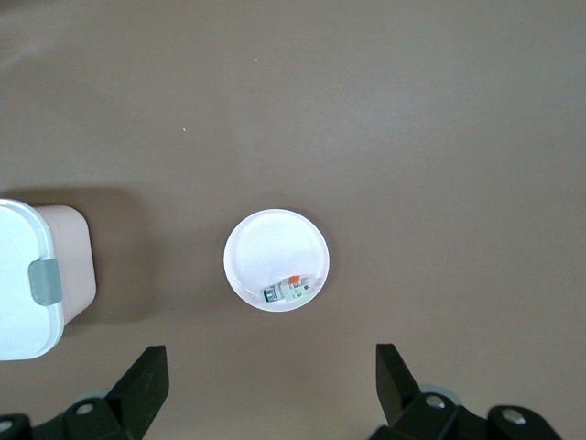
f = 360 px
I need the width of the plate near (276, 245).
[1] 0.184 m [2] 0.052 m [3] 0.097 m [4] 0.347 m
[1] 0.184 m
